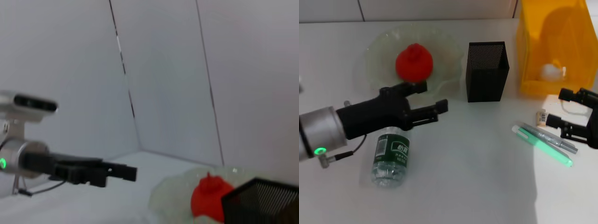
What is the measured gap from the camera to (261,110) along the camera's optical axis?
0.594m

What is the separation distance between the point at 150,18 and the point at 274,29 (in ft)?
1.285

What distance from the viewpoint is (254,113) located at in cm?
61.2

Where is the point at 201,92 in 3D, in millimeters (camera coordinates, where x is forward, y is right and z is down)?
(725, 127, -53)

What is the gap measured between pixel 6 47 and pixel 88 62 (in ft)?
0.786

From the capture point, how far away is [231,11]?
59.6cm

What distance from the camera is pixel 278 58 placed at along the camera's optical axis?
21.12 inches

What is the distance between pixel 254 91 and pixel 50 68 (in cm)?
60.9

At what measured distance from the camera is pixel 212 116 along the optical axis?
718 mm

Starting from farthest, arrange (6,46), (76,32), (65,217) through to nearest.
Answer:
(76,32)
(6,46)
(65,217)

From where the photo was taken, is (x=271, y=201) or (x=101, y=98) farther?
(x=101, y=98)

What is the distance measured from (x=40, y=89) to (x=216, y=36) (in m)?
0.548

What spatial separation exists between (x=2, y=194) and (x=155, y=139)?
0.486 metres

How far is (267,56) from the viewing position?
554 mm

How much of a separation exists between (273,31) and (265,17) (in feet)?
0.102

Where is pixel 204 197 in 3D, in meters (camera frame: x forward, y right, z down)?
(0.483, 0.088, 0.144)

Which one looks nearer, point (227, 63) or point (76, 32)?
point (227, 63)

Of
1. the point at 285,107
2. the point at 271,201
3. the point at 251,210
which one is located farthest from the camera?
the point at 285,107

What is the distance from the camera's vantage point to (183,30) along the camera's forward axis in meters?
0.726

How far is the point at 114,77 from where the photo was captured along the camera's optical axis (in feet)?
3.266

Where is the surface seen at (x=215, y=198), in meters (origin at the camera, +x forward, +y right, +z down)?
(0.475, 0.105, 0.143)

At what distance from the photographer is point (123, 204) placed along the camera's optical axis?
62.3 cm

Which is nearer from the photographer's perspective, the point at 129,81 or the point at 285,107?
the point at 285,107
